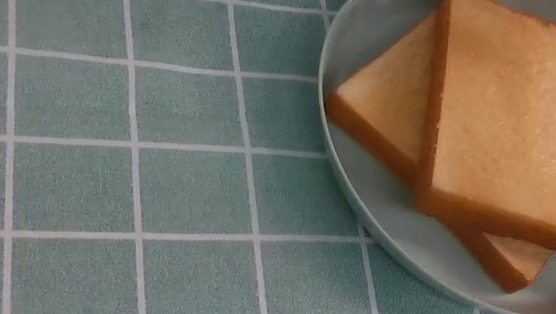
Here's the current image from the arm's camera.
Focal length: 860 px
[request] camera to the spot at column 279, row 305 distance pls
[reply] 33.3 cm
[request] From the camera, how far is the spot at column 120, row 32?
[reply] 36.1 cm
[request] Checking: how far is the spot at column 279, row 305 from the spot at column 544, row 5?
[reply] 22.4 cm
[request] Of the spot at column 544, row 5 and the spot at column 29, row 46, which has the smaller depth?
[reply] the spot at column 29, row 46
